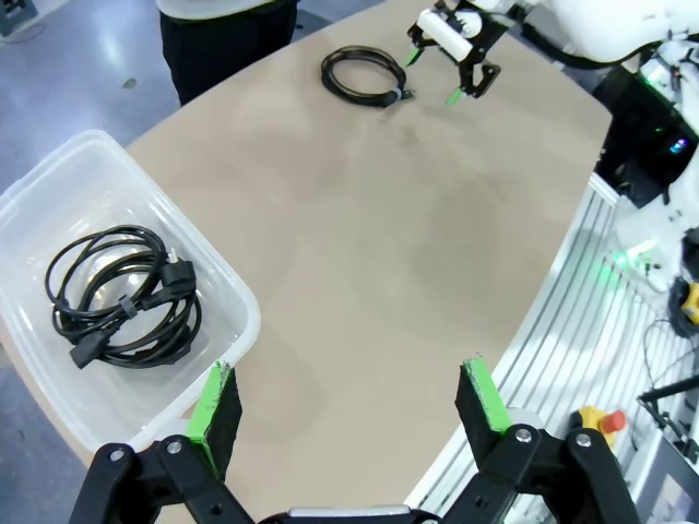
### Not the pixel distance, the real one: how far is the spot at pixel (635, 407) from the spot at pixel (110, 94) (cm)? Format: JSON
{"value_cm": 240.4}

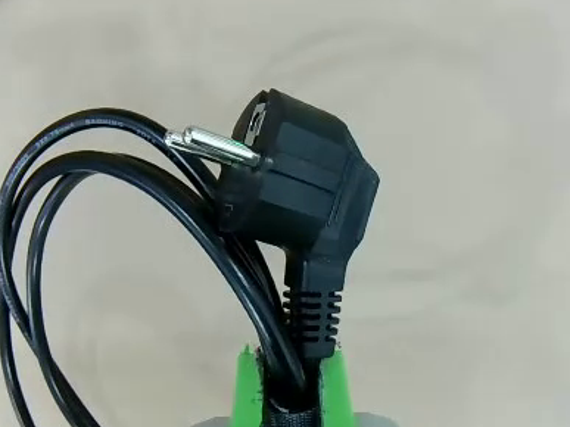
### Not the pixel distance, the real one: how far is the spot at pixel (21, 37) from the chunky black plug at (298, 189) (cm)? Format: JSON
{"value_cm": 25.0}

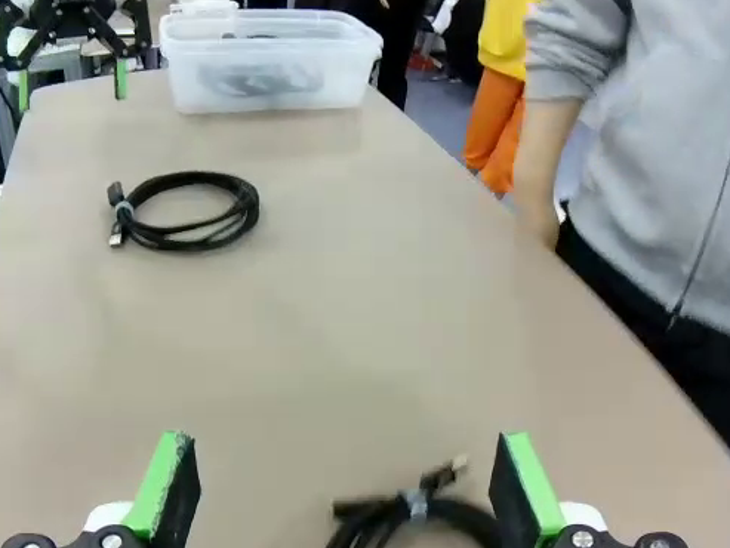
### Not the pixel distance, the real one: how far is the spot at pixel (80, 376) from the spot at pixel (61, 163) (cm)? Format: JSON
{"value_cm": 37.1}

